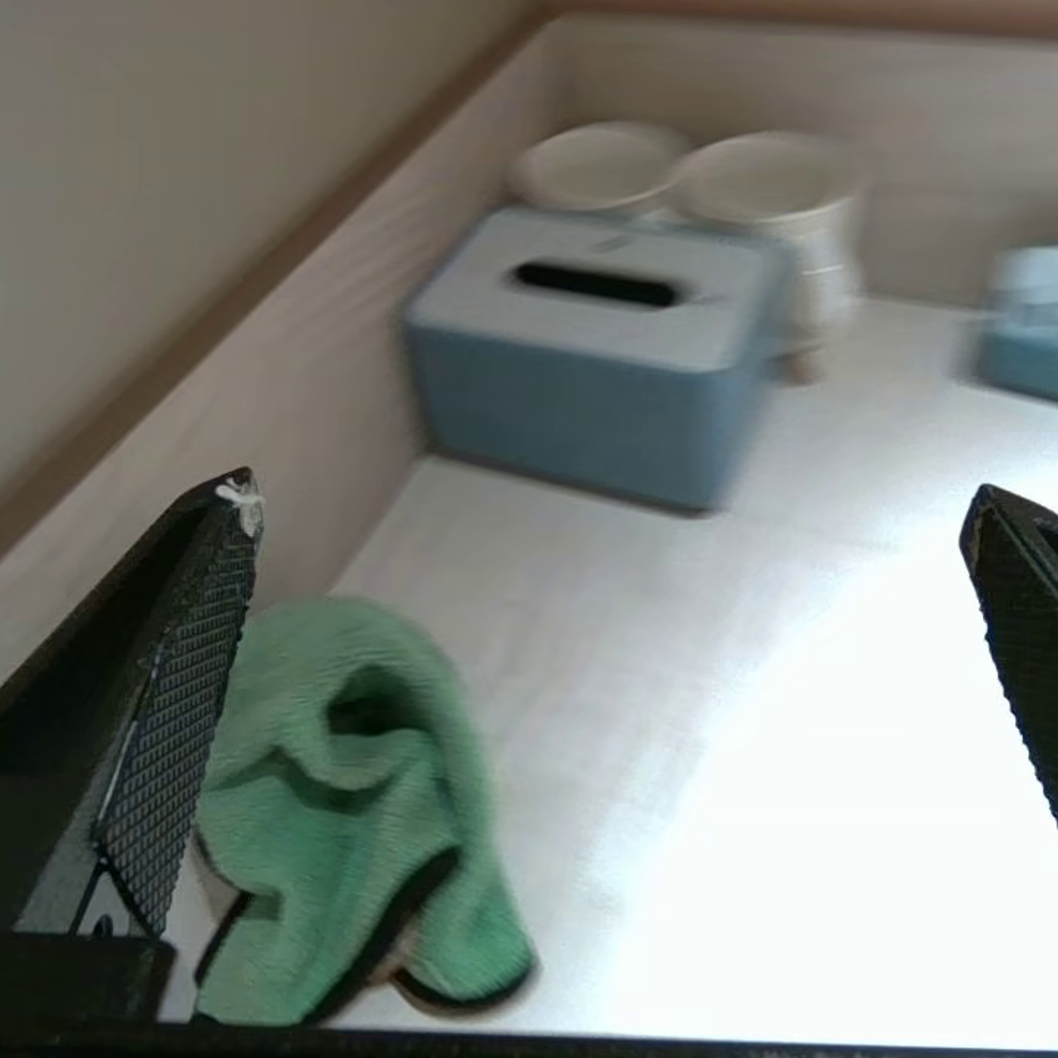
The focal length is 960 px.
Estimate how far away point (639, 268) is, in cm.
46.3
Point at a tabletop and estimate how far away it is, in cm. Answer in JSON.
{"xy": [833, 707], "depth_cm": 39.3}
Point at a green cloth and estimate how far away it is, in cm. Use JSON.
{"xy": [348, 794], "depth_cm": 33.8}
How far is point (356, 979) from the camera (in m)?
0.323
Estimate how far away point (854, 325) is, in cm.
56.4
